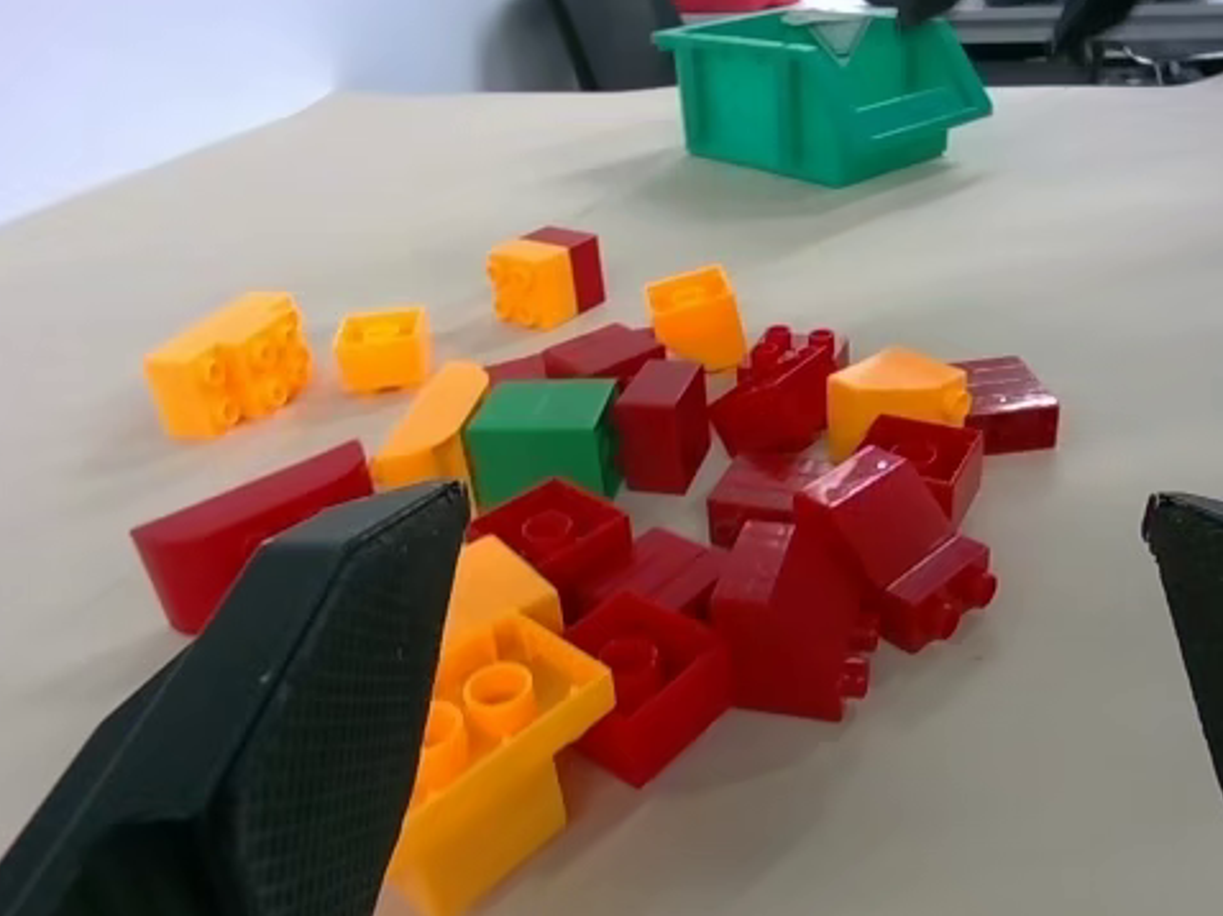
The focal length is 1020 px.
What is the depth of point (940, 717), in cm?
21.2
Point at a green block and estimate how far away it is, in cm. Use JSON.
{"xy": [541, 436], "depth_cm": 27.4}
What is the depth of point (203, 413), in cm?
34.7
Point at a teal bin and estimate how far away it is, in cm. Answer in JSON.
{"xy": [817, 93], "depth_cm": 53.6}
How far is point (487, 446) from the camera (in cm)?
27.7
